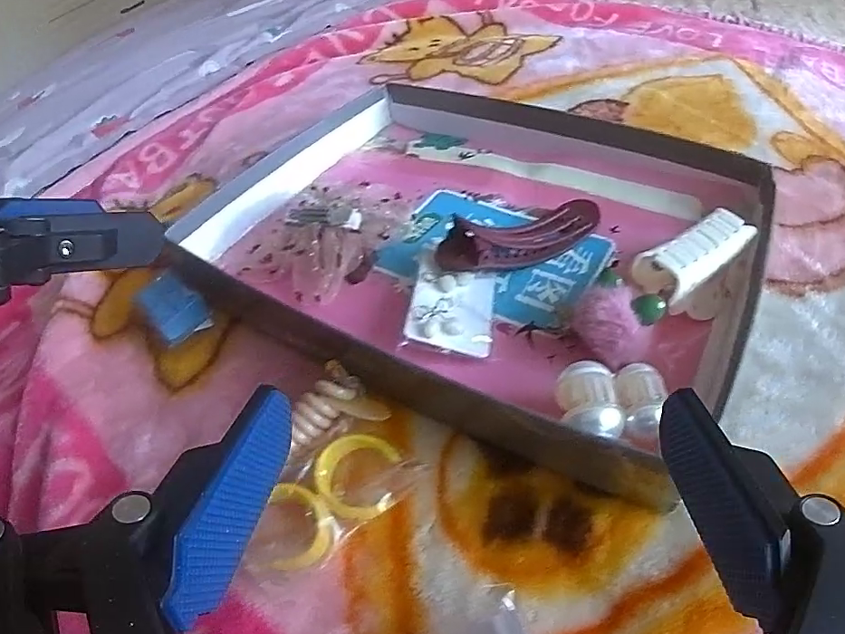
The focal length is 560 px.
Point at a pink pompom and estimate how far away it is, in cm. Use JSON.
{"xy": [603, 324], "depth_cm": 23.4}
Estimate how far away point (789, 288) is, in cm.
28.2
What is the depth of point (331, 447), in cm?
21.4
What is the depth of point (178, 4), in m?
1.161
